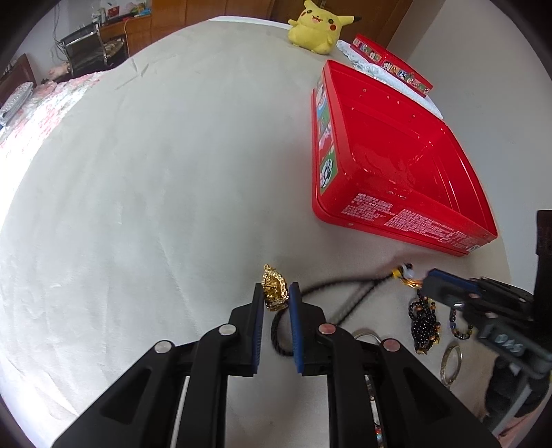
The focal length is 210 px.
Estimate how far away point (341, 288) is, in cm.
15.5
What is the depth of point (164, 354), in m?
0.060
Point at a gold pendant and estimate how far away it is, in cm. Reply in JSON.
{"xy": [274, 287], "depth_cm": 12.4}
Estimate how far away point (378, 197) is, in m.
0.135
